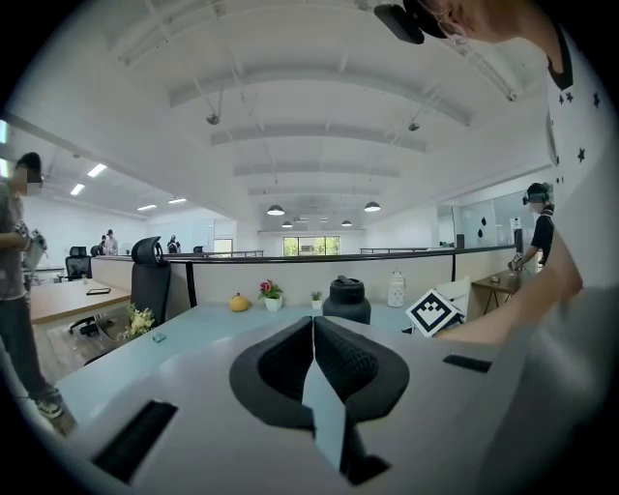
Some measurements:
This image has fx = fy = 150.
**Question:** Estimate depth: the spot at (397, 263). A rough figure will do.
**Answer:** 81 cm

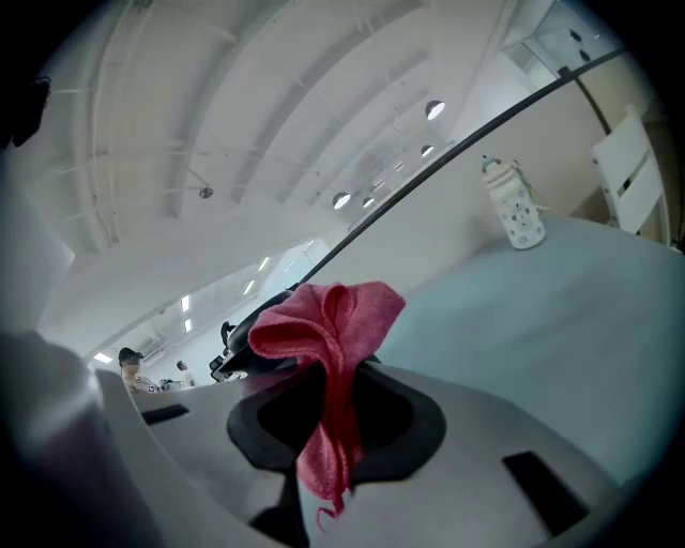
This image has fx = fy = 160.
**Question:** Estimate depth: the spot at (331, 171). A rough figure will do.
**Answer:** 432 cm

